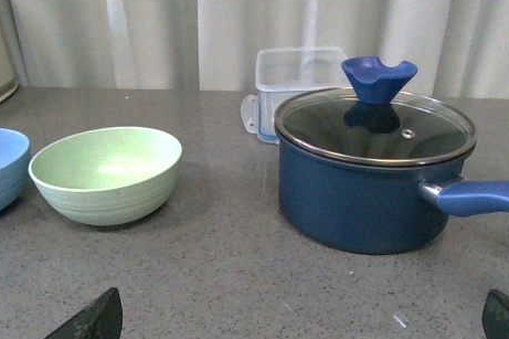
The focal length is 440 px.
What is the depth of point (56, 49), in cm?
73.3
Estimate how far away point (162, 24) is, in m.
0.71
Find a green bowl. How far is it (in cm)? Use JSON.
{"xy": [104, 177], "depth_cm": 44.7}
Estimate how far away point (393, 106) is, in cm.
39.3
